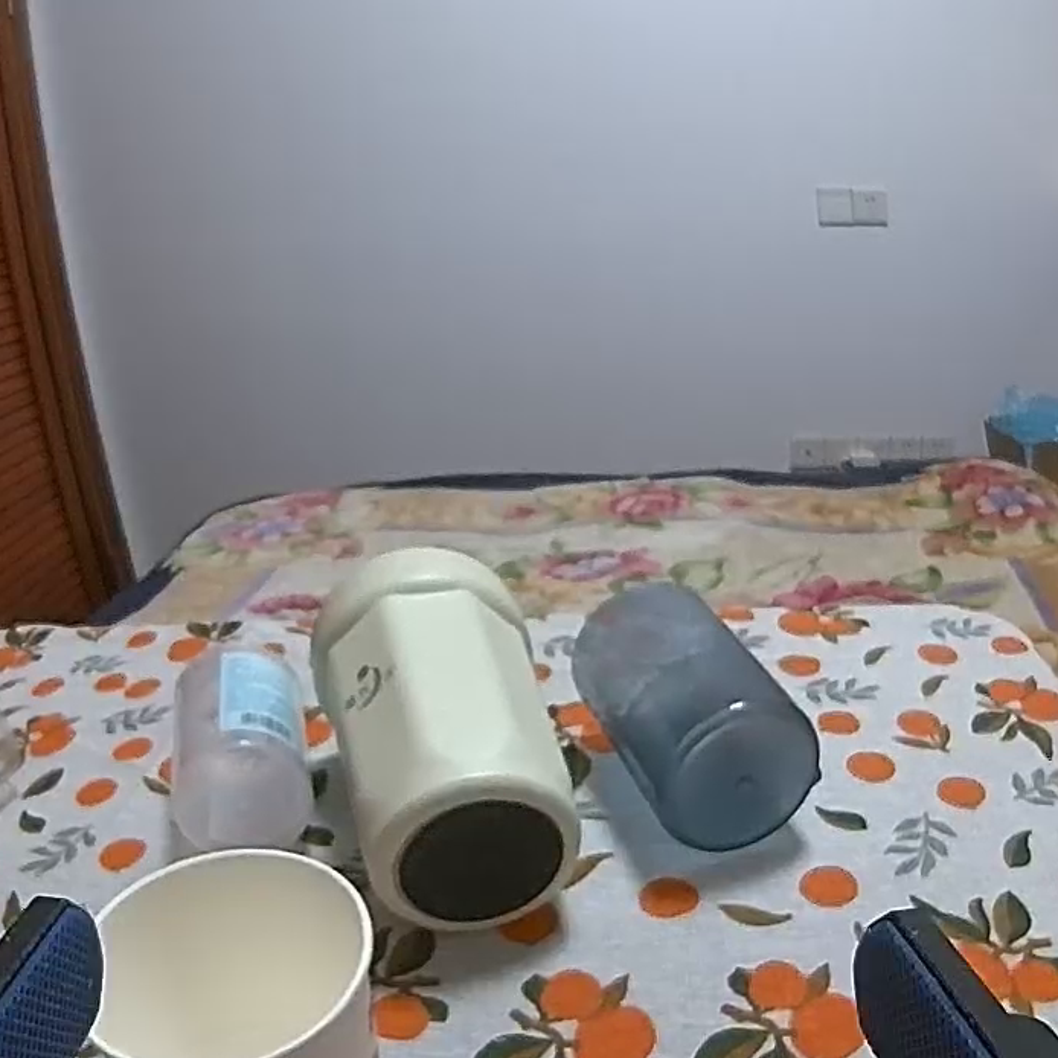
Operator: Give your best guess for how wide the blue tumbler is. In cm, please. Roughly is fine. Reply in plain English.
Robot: roughly 6 centimetres
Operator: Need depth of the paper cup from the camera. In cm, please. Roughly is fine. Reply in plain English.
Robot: 23 centimetres, roughly.
